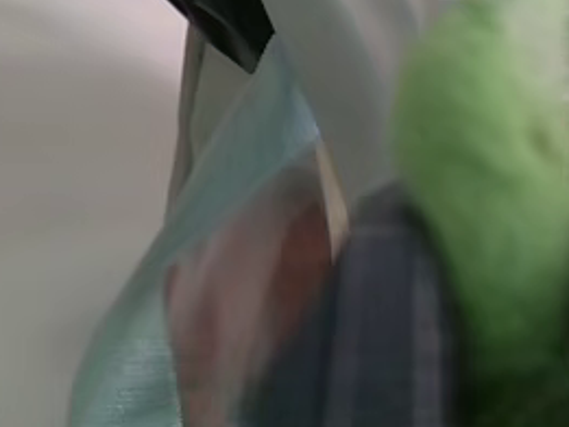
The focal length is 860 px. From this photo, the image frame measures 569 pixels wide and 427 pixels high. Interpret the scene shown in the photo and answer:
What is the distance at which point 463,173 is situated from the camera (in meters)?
0.073

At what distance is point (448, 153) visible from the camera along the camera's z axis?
0.242 feet

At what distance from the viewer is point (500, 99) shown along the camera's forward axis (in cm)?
7.4

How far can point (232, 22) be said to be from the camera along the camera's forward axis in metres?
0.168

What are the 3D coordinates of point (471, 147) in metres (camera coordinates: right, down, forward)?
(0.016, -0.006, 0.073)

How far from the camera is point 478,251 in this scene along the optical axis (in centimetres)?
7.3

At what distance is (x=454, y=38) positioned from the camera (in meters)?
0.081

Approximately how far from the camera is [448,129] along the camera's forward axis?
0.244ft

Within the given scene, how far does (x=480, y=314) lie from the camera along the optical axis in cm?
7.4

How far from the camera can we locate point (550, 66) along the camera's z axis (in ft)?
0.264
